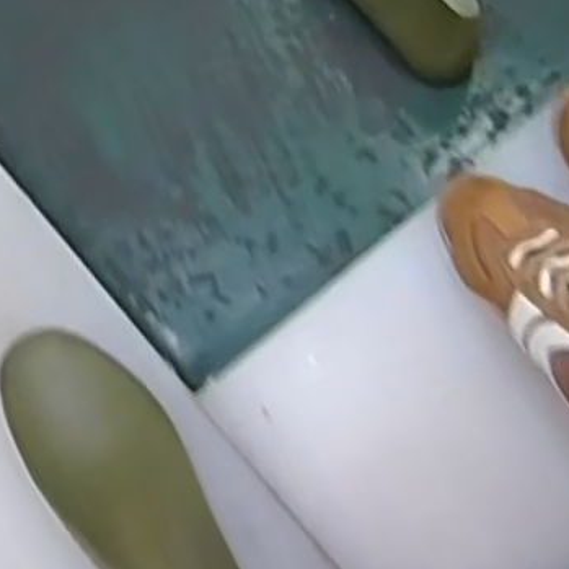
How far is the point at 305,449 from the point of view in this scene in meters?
0.606

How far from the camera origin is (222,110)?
0.705 m

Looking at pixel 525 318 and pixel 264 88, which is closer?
pixel 525 318

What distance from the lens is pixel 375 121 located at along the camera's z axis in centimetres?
71.1

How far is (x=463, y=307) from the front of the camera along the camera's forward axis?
617 mm

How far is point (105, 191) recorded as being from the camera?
686mm

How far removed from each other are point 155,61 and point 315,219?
6.40 inches

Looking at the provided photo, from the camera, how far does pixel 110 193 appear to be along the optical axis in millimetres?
686

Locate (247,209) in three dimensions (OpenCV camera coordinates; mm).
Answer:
(-26, -52, 687)

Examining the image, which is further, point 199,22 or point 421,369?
point 199,22

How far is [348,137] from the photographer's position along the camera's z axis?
706mm

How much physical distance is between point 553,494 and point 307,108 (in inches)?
12.20

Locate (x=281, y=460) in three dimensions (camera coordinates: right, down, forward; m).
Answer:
(-0.002, 0.106, 0.604)

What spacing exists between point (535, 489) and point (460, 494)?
45 mm

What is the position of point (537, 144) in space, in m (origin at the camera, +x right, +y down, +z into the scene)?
(0.177, -0.098, 0.694)

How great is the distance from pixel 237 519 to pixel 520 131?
13.24 inches

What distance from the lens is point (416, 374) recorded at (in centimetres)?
61.1

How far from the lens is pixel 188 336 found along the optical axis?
0.665m

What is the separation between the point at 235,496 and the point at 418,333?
149 millimetres

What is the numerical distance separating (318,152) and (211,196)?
0.083 m

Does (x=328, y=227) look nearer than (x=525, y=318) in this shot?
No
